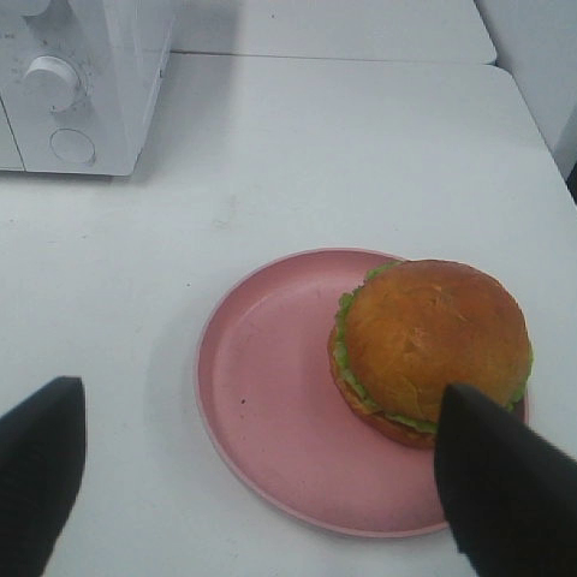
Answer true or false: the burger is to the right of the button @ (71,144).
true
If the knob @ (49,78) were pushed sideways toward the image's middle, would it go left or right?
right
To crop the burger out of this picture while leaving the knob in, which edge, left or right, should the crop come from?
right
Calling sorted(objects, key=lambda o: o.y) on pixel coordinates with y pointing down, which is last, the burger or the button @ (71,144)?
the burger
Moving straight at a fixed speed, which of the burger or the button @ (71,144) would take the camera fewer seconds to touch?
the burger
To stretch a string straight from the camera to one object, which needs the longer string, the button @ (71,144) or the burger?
the button
